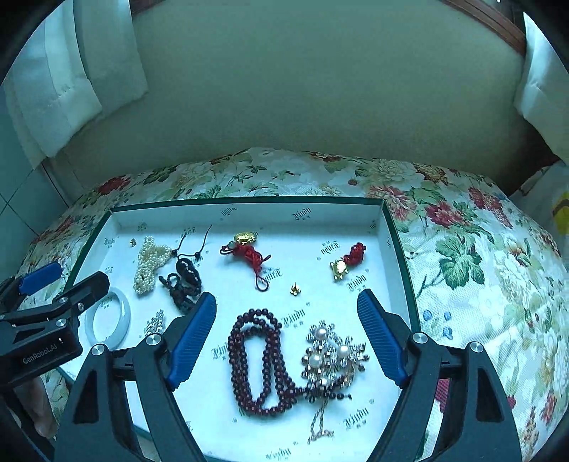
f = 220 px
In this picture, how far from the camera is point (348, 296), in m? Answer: 0.166 m
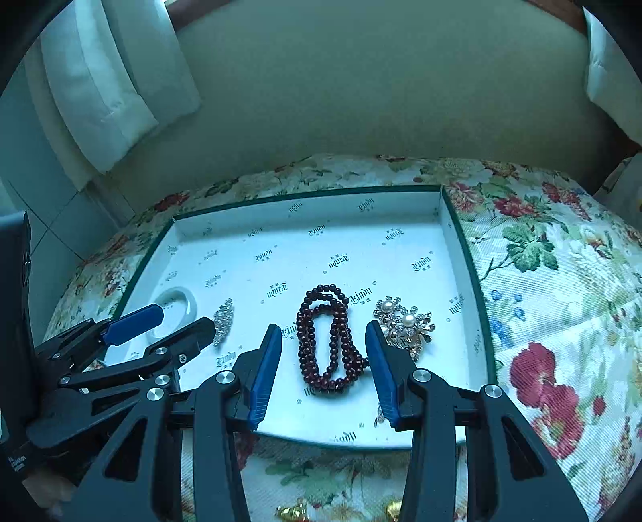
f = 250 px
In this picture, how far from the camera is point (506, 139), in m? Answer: 0.334 m
